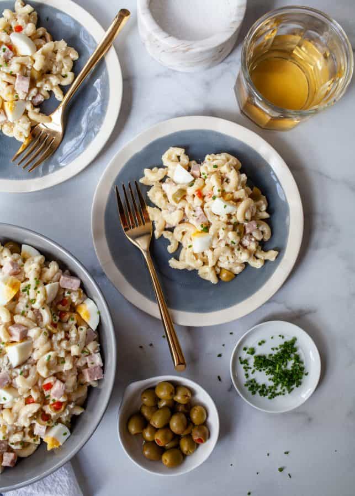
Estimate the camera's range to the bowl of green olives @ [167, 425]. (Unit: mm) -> About 705 mm.
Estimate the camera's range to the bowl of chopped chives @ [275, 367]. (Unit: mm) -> About 734 mm.
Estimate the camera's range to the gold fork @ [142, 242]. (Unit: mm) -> About 711 mm.
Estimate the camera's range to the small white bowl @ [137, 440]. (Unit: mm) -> About 720 mm.
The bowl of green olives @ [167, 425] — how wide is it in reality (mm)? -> About 105 mm.
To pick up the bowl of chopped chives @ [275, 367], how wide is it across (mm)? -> About 94 mm.
